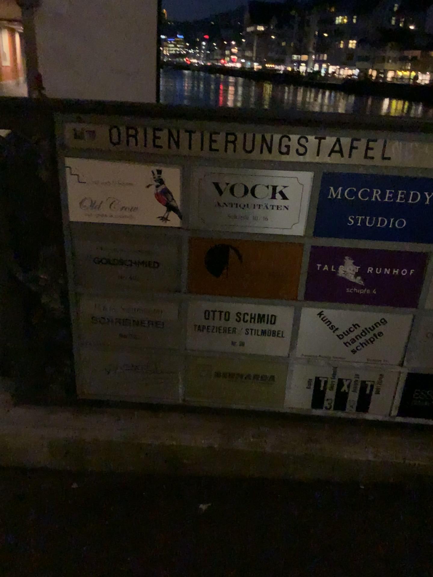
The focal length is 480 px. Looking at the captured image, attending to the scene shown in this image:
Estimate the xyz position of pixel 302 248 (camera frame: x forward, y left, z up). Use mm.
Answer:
(1373, -249, 99)

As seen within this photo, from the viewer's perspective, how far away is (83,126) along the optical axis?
1.28 meters

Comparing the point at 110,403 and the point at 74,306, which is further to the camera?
the point at 110,403

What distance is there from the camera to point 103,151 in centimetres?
129

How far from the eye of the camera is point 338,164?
4.19 feet

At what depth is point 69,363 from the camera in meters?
1.90

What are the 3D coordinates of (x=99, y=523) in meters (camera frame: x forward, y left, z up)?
(1.45, 0.35, -0.73)

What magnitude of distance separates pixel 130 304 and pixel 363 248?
72cm

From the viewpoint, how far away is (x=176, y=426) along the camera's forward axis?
5.34 feet

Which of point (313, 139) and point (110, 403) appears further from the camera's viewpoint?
point (110, 403)

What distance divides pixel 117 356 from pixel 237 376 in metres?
0.40

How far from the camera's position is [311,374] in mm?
1547

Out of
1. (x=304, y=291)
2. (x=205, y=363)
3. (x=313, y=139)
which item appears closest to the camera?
(x=313, y=139)

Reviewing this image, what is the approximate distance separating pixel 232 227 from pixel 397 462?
0.93 m

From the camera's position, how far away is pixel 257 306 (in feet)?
4.77

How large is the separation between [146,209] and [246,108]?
0.39 meters

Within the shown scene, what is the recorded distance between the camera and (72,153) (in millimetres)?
1306

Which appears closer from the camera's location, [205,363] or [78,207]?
[78,207]

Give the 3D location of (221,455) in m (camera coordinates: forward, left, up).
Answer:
(1.60, -0.02, -0.58)

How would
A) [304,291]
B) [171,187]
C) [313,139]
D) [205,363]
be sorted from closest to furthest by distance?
1. [313,139]
2. [171,187]
3. [304,291]
4. [205,363]

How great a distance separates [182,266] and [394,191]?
629 mm

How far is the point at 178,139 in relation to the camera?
1276mm

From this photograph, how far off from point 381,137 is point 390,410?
0.89 metres
